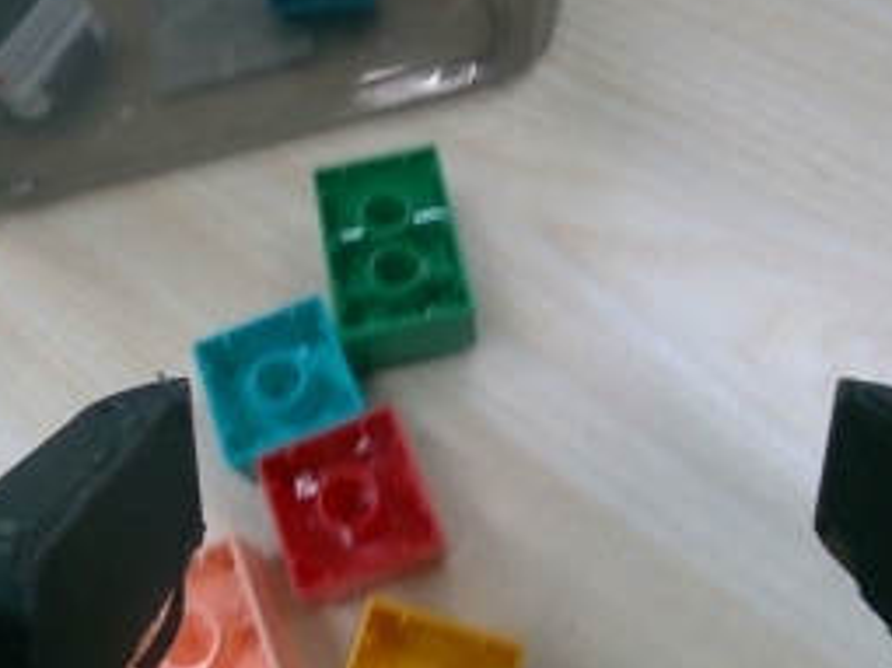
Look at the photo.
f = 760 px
Operator: Which way in the image, up or down, should the robot move the red block at x=344, y=480 to put it at the green block at x=397, y=260?
A. up B. down
Robot: A
Operator: Is the green block at x=397, y=260 over 0.08 m wide?
A. Yes B. No
Robot: B
